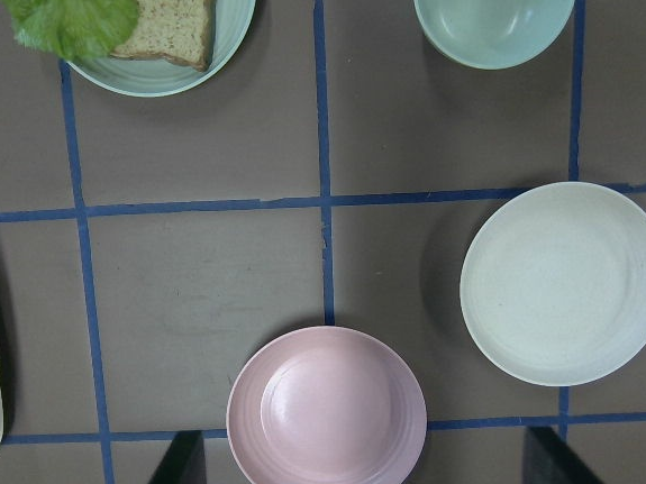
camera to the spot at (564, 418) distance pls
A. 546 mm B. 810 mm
A
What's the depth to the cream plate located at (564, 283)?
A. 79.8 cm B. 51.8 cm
B
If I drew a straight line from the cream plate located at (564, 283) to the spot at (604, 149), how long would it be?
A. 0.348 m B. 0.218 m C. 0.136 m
C
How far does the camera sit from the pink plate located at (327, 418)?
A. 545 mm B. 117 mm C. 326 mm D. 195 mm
A
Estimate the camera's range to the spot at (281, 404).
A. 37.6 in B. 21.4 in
B
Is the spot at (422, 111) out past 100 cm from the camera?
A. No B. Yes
A
